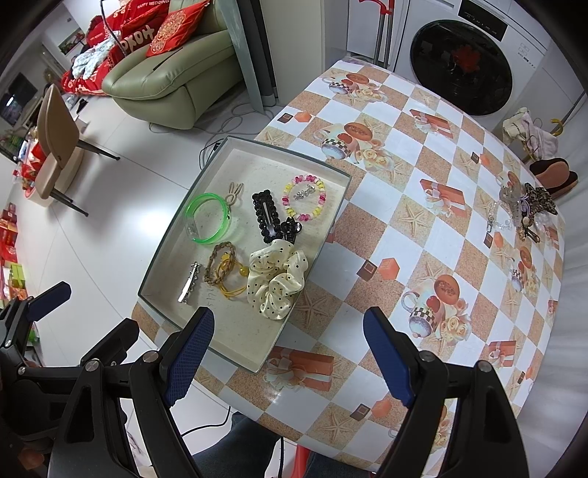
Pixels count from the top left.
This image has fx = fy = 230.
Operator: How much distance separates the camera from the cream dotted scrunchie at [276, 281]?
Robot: 25 cm
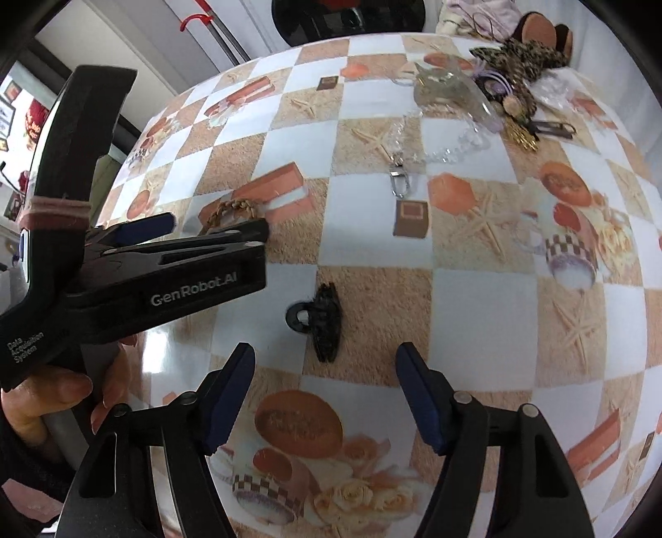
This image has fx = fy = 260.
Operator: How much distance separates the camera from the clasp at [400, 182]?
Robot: 15 cm
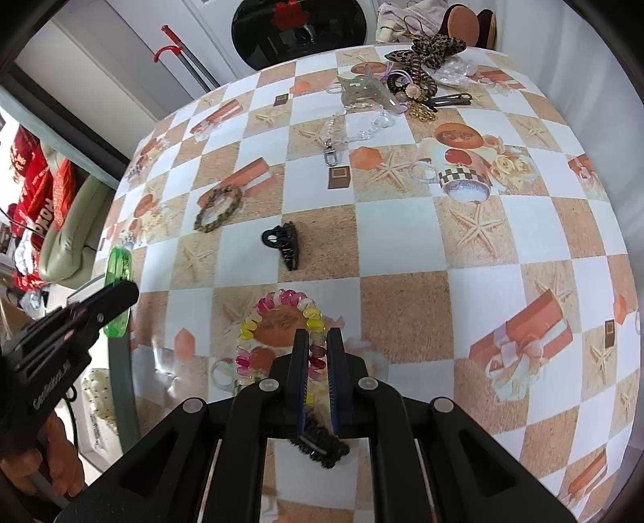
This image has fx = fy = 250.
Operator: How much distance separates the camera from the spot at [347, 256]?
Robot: 19 cm
